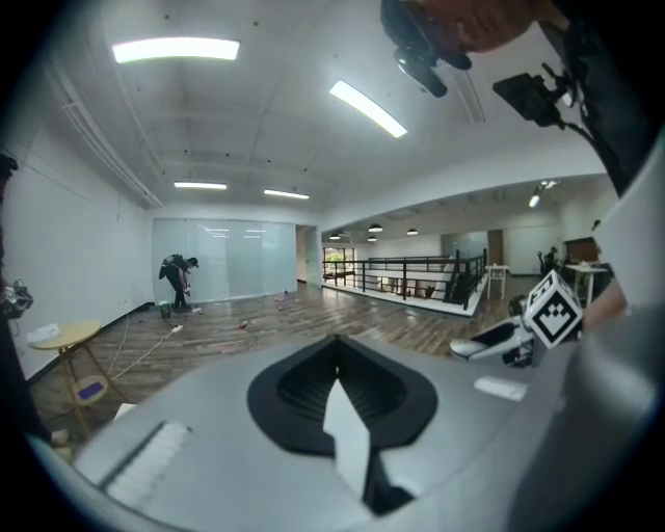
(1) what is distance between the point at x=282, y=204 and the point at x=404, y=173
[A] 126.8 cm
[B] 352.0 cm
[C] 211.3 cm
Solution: B
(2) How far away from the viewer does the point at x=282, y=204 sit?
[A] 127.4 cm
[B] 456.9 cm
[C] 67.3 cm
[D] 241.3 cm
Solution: B
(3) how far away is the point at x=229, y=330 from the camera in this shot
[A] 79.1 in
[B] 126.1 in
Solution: A
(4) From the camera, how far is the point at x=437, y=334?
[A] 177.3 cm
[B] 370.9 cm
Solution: A
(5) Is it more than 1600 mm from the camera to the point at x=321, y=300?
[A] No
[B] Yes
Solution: B
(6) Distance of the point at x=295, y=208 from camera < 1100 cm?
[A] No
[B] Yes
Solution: B
